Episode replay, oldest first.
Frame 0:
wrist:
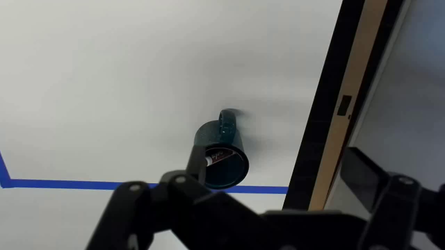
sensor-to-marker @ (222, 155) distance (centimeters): 46.7
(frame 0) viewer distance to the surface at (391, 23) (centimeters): 110.1
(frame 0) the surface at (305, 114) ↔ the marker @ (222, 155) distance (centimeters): 18.6
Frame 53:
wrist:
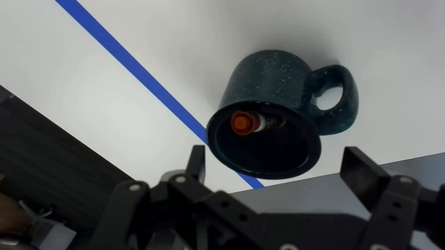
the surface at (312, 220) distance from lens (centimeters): 9.2
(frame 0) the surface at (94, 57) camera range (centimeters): 42.9
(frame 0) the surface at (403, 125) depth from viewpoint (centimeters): 83.2
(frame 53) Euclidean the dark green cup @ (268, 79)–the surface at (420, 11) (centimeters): 13.2
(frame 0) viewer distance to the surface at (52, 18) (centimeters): 39.5
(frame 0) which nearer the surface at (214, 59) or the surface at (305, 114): surface at (214, 59)
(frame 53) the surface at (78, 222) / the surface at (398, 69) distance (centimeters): 418.9
